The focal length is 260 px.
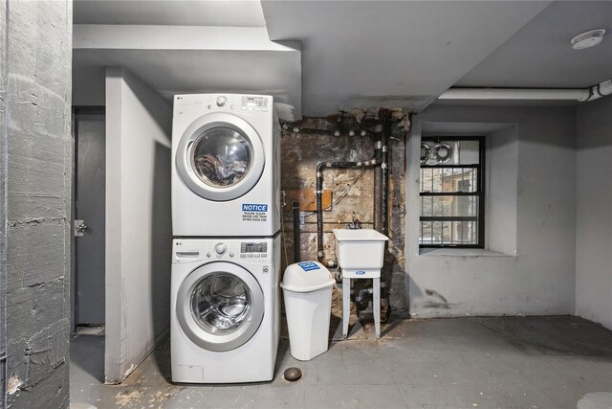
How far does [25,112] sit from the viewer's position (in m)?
0.66

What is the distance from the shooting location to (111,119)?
64.1 inches

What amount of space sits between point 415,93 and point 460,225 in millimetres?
1814

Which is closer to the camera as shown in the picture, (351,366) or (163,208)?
(351,366)

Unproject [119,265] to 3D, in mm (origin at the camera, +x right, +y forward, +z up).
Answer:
(-1185, 1624, -388)

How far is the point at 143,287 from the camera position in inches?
72.4

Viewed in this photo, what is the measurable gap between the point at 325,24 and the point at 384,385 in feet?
6.80

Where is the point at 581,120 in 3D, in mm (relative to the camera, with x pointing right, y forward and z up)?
(2752, 2555, 839)

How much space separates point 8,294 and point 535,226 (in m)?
3.65

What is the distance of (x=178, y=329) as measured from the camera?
1.56m

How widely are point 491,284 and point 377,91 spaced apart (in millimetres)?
2209

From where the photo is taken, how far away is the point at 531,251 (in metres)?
2.60

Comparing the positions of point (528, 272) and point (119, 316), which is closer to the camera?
point (119, 316)

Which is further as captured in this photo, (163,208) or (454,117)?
(454,117)

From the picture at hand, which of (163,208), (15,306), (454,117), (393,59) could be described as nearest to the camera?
(15,306)

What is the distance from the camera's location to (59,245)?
76cm

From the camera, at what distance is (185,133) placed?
1.58m

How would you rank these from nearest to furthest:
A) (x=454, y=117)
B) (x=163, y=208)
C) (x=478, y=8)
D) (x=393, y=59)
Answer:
1. (x=478, y=8)
2. (x=393, y=59)
3. (x=163, y=208)
4. (x=454, y=117)

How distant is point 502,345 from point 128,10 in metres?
3.32

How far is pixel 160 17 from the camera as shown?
1.36 m

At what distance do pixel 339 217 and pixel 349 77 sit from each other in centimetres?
131

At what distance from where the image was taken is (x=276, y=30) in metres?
1.32

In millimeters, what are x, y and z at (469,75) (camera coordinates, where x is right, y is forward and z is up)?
(1299, 2029, 1023)
